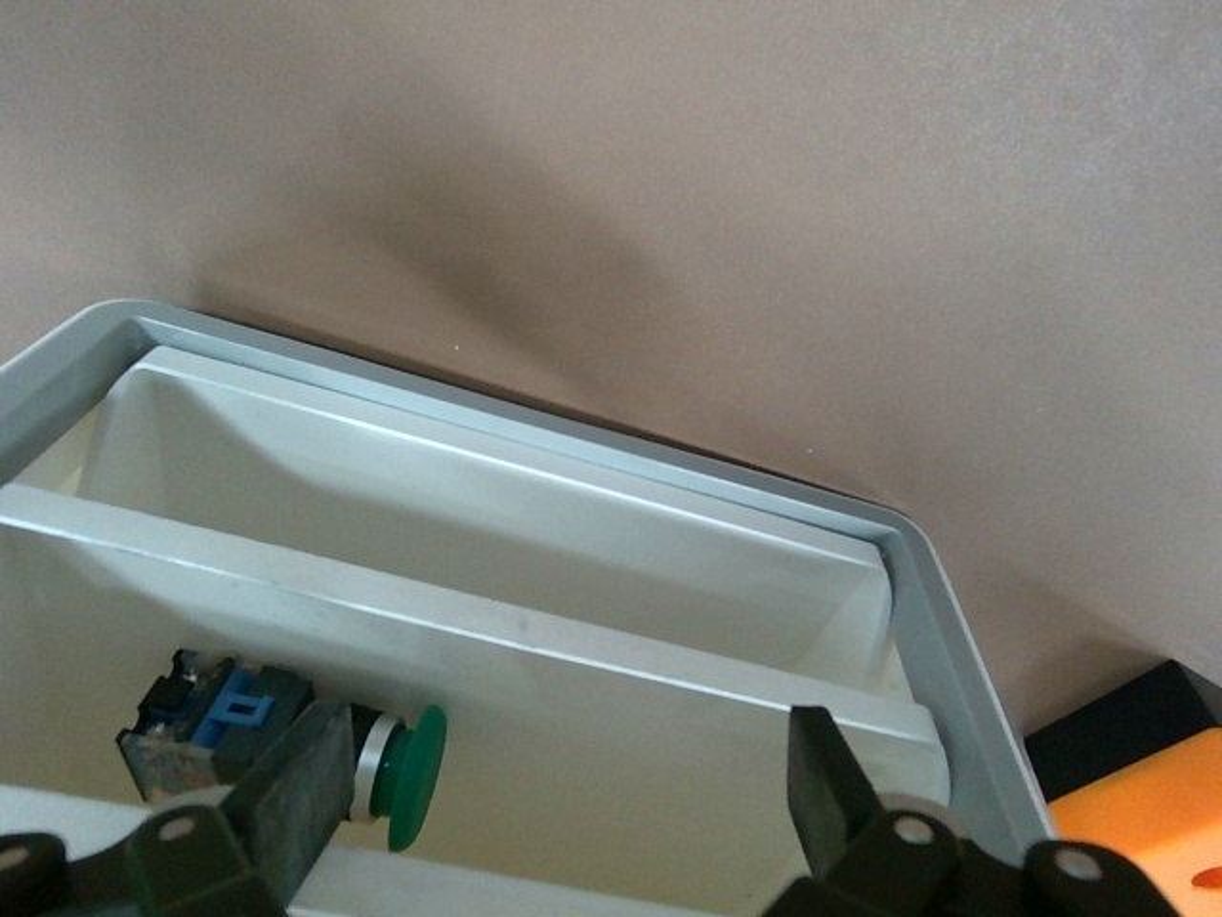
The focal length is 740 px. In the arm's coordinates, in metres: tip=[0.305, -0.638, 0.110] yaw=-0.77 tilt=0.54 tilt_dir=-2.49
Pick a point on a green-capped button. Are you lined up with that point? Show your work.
Green-capped button: at (405, 772)
Where the gripper would land: (586, 631)
Error right in the picture ≈ -0.047 m
Error up in the picture ≈ -0.033 m
Picture right, in the arm's axes = (cos(yaw), sin(yaw)) = (cos(-0.77), sin(-0.77)) = (0.718, -0.696)
Picture up, in the arm's axes = (-sin(yaw), cos(yaw)) = (0.696, 0.718)
Move = error right × picture right + error up × picture up = -0.047 × (0.718, -0.696) + (-0.033) × (0.696, 0.718) = (-0.057, 0.009) m
Goal = tip + move = (0.305, -0.638) + (-0.057, 0.009) = (0.248, -0.629) m
Length of the move = √((-0.057)² + 0.009²) = 0.058 m
Lined up (within 0.02 m)? 0.058 ≥ 0.02, so no
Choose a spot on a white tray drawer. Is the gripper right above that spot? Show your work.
White tray drawer: at (575, 650)
Where the gripper would land: (586, 631)
Error right in the picture ≈ -0.002 m
Error up in the picture ≈ -0.004 m
Picture right, in the arm's axes = (cos(yaw), sin(yaw)) = (cos(-0.77), sin(-0.77)) = (0.718, -0.696)
Picture up, in the arm's axes = (-sin(yaw), cos(yaw)) = (0.696, 0.718)
Move = error right × picture right + error up × picture up = -0.002 × (0.718, -0.696) + (-0.004) × (0.696, 0.718) = (-0.004, -0.001) m
Goal = tip + move = (0.305, -0.638) + (-0.004, -0.001) = (0.301, -0.639) m
Length of the move = √((-0.004)² + (-0.001)²) = 0.004 m
Lined up (within 0.02 m)? 0.004 < 0.02, so yes
